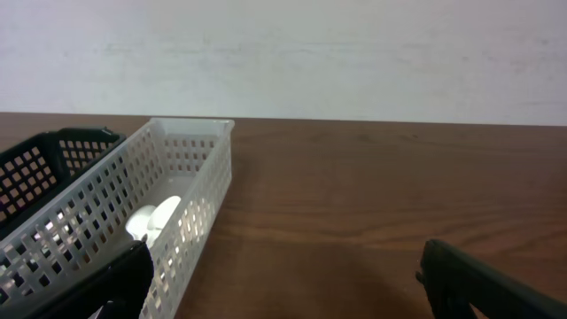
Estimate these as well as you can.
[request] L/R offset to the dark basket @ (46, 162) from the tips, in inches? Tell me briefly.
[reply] Probably 12.3 inches to the left.
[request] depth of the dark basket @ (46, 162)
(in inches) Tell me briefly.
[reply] 14.9 inches, roughly.
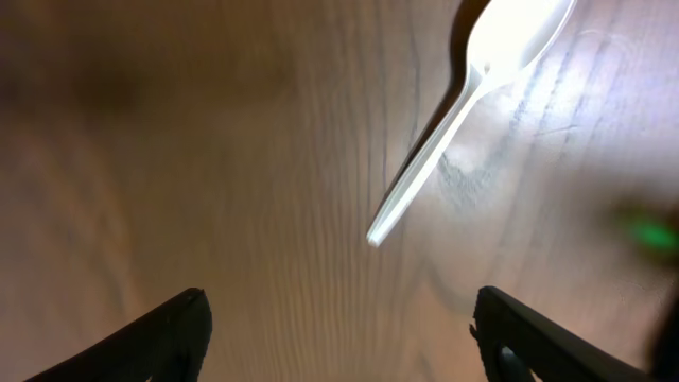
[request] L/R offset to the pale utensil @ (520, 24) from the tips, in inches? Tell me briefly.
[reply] Probably 3.4 inches to the right.
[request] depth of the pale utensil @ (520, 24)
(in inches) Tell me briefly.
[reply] 6.4 inches, roughly.
